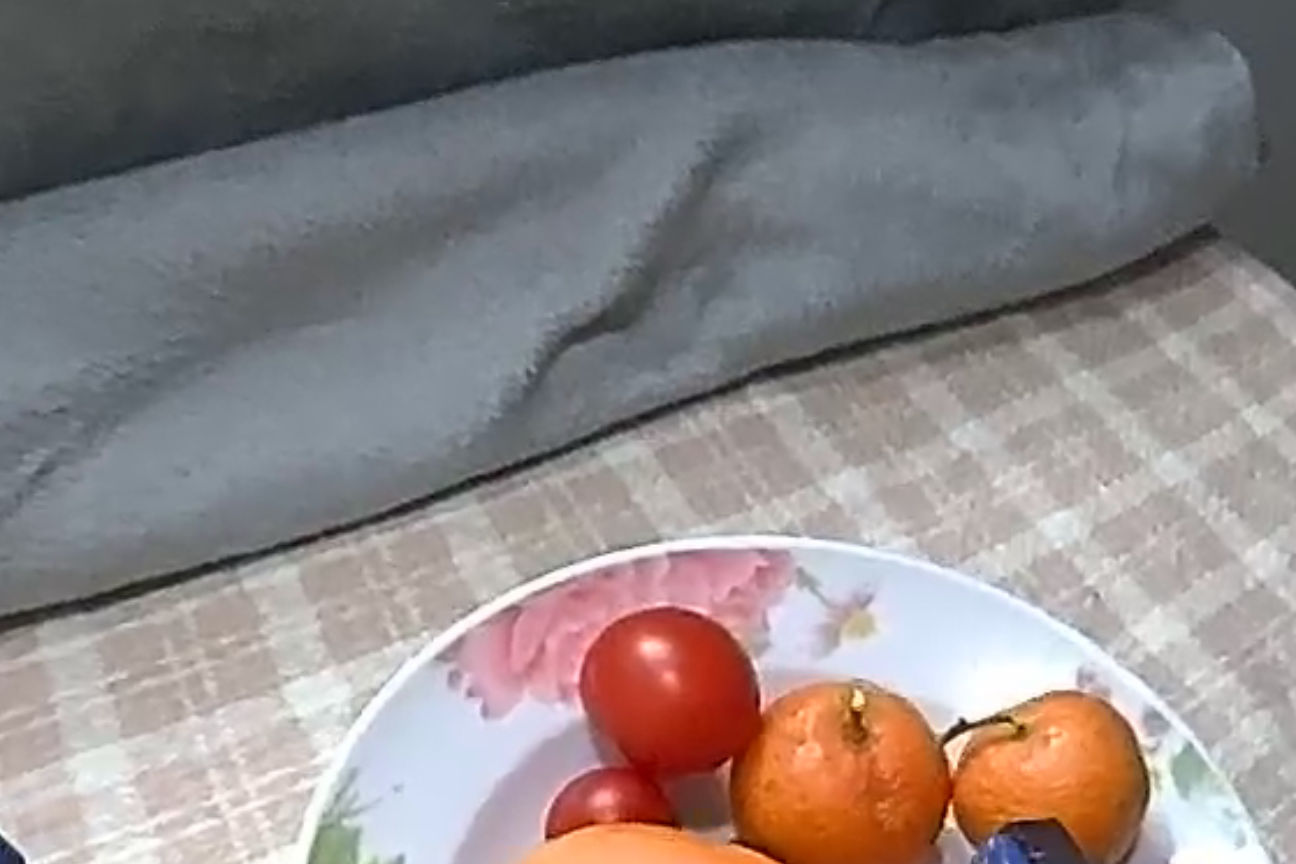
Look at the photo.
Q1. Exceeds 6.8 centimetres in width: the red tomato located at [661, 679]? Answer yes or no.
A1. No

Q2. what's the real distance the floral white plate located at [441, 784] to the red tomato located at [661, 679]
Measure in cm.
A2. 4.4

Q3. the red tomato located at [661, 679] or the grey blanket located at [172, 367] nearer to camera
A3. red tomato

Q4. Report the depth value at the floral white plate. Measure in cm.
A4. 25.3

